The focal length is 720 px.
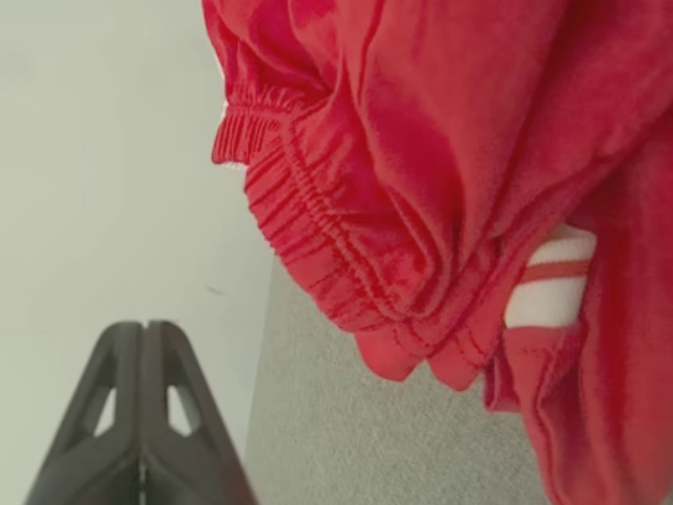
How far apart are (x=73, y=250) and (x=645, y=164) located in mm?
518

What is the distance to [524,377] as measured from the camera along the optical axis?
0.154 metres

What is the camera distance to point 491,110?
130mm

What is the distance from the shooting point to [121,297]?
610mm

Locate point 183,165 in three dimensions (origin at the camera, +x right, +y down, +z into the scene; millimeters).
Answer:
(-125, -71, 577)

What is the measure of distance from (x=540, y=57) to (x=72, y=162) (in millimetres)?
491

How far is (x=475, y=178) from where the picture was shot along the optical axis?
0.140 meters

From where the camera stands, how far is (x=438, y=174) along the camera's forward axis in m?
0.146

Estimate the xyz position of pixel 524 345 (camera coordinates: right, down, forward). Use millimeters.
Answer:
(36, 19, 155)

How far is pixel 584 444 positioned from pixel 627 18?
7.8cm

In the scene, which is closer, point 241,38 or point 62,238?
point 241,38

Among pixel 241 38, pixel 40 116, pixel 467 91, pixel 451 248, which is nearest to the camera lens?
pixel 467 91

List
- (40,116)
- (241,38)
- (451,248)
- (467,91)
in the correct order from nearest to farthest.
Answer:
(467,91) < (451,248) < (241,38) < (40,116)

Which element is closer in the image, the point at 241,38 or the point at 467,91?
the point at 467,91

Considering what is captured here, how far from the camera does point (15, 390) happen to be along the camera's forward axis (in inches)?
24.32

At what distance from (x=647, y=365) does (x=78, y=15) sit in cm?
48.2

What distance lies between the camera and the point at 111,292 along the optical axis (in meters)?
0.606

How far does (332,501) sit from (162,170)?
33.9 centimetres

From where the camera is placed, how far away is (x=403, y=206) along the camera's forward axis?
15.3 cm

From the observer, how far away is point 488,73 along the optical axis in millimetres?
126

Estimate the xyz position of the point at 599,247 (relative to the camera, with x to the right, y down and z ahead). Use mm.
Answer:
(49, -1, 150)
